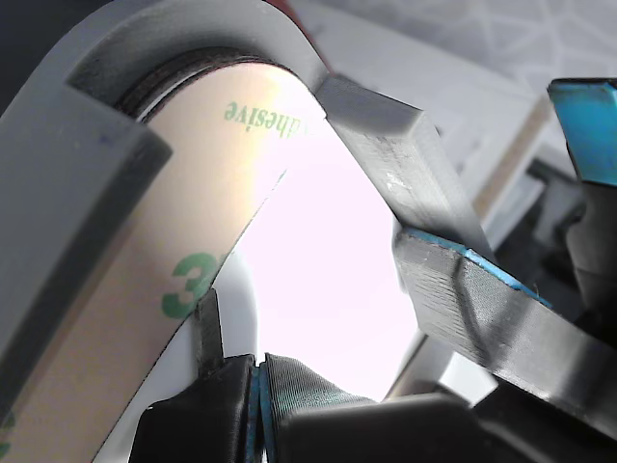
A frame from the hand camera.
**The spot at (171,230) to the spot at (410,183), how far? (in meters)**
Around 0.050m, point to point.

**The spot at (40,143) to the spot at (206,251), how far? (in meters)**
Around 0.037m, point to point.

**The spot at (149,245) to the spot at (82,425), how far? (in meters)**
Around 0.033m, point to point.

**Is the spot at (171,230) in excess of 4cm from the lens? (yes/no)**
Yes

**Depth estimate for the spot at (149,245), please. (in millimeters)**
The spot at (149,245) sits about 94mm away.

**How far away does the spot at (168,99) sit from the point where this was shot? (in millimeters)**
Around 85mm.

